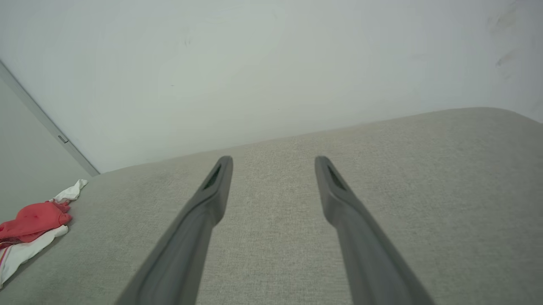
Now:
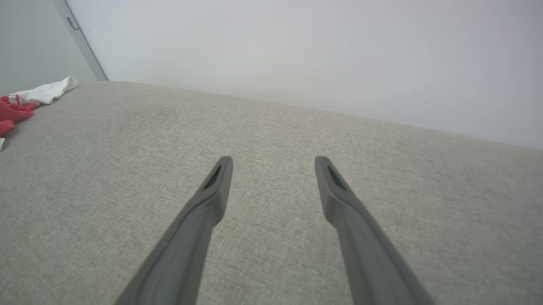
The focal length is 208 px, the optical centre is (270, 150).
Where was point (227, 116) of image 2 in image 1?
[203, 165]
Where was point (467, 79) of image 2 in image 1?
[341, 92]
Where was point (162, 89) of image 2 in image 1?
[153, 164]
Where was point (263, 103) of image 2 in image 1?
[223, 150]
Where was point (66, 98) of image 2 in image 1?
[85, 193]
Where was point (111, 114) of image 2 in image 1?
[128, 189]
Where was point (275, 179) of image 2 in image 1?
[235, 186]
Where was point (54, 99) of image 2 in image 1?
[77, 196]
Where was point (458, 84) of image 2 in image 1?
[337, 97]
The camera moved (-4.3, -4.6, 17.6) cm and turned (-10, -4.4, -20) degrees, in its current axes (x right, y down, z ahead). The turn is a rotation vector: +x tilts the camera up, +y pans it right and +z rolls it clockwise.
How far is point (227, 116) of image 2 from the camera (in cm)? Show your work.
In image 1: (203, 165)
Lens distortion: small
Without the rotation = (203, 165) rotated by (10, 4.4, 20) degrees = (224, 108)
Shift in y = 108 - 116 = -8 px, too small to triangulate
Depth by eye ≈ 28.5 cm
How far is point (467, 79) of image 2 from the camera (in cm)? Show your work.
In image 1: (341, 92)
Lens distortion: too large to triangulate
Depth by eye ≈ 33.4 cm
